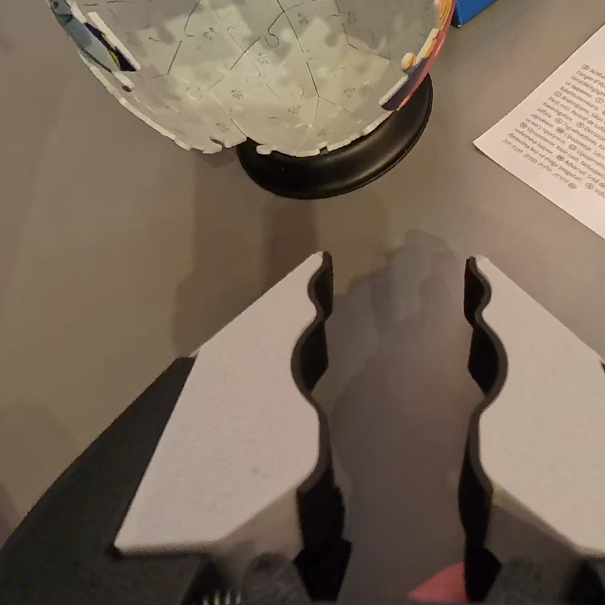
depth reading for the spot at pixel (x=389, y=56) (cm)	13.8
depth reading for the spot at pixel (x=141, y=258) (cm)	23.0
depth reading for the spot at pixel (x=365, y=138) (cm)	19.2
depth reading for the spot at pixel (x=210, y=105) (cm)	14.6
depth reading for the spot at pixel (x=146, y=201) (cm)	24.4
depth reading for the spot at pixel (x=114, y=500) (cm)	7.3
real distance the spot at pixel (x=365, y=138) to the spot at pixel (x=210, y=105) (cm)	6.9
